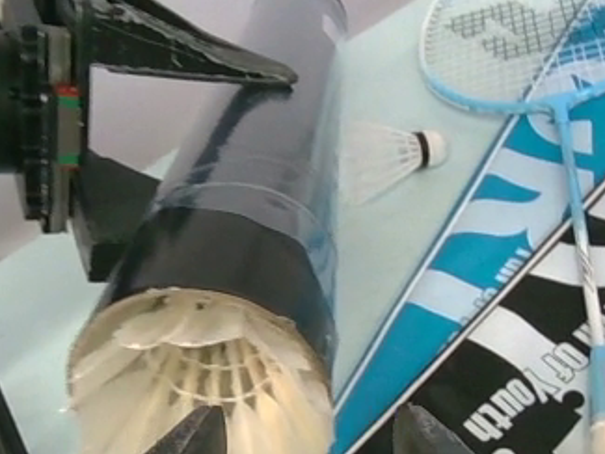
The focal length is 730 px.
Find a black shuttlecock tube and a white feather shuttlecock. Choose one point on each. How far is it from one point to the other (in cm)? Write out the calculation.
Black shuttlecock tube: pixel (237, 224), depth ≈ 19.4 cm
White feather shuttlecock: pixel (170, 352), depth ≈ 18.3 cm
Gap in the image plane ≈ 3.7 cm
Depth gap = 19.4 - 18.3 = 1.1 cm
Straight-line distance = √(gap in the image plane² + depth gap²) = √(3.7² + 1.1²) = 3.9 cm
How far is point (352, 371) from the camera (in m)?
0.440
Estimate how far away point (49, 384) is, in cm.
50.3
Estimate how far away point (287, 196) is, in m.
0.217
